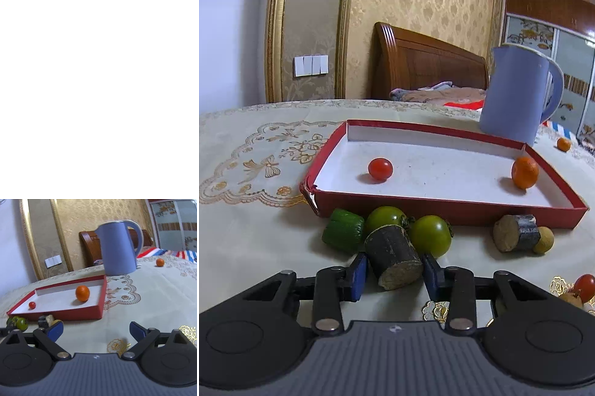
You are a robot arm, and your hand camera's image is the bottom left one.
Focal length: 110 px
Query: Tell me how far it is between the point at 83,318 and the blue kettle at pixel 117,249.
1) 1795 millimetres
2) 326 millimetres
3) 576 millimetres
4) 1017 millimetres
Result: 2
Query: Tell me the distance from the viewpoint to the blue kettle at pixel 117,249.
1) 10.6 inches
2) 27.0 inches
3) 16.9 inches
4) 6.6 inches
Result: 3
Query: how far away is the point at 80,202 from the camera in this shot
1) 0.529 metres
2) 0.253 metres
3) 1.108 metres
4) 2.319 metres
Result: 3
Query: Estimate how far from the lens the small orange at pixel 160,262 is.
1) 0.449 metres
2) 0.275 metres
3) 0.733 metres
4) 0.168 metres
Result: 1
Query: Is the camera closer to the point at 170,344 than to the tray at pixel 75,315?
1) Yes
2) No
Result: 1
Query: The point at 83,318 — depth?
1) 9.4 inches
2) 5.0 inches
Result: 1
